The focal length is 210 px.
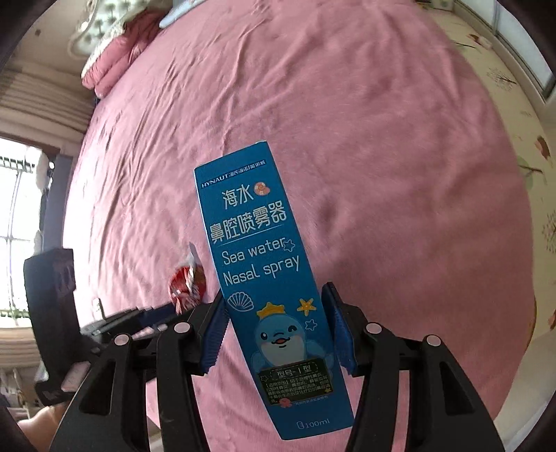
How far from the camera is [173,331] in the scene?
7.0 cm

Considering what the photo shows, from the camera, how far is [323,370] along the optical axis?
90 millimetres

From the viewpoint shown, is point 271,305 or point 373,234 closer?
point 271,305

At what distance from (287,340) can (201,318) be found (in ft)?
0.139

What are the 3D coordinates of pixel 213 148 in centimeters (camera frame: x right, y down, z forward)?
(-8.9, -12.0, 27.6)

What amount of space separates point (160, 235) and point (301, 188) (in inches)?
9.51

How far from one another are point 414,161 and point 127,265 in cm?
50.8

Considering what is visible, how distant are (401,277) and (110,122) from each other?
106.8cm

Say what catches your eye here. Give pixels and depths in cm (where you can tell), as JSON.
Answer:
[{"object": "wrinkled pink fabric bedsheet", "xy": [382, 156], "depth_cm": 18.0}, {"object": "barred window", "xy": [17, 223]}]

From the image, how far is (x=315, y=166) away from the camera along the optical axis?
0.209 meters

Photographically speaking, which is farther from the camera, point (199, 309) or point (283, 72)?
point (283, 72)

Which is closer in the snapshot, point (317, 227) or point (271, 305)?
point (271, 305)

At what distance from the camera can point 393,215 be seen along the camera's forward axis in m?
0.173

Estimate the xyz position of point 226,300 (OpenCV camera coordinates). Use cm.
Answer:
(-2.5, 3.3, 10.1)

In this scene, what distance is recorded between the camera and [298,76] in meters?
0.226

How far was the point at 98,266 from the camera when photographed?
45.9cm

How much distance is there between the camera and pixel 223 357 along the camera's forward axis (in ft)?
0.766

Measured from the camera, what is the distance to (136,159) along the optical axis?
397 millimetres
